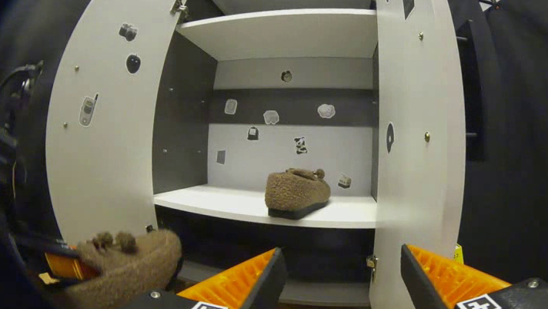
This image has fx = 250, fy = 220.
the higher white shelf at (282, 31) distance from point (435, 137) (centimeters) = 47
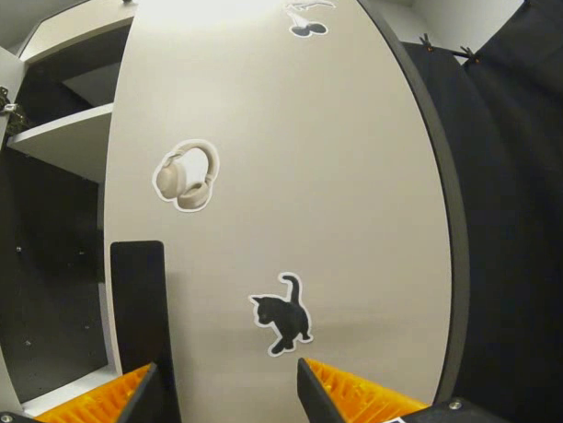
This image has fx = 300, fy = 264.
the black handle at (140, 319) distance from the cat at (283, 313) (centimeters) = 9
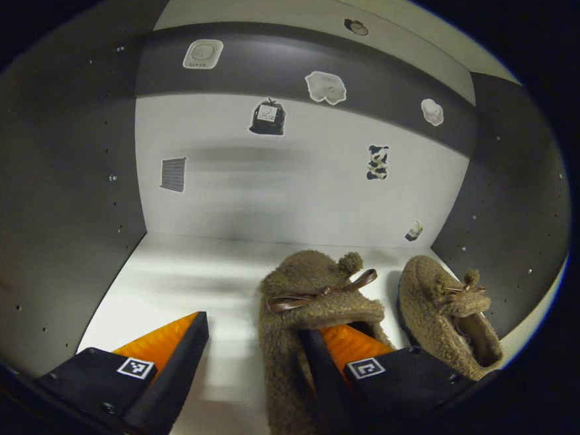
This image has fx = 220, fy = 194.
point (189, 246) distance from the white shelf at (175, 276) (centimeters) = 7
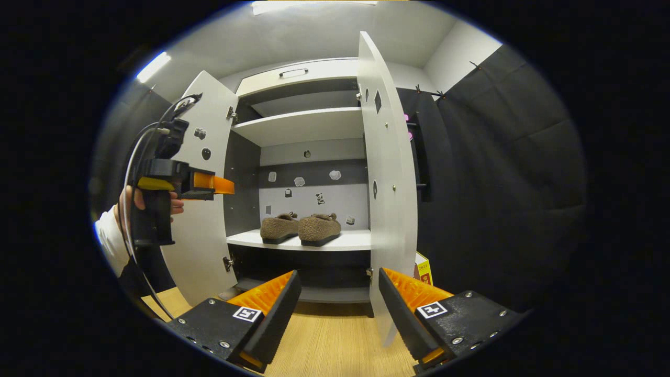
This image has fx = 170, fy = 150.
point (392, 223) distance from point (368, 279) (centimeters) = 43
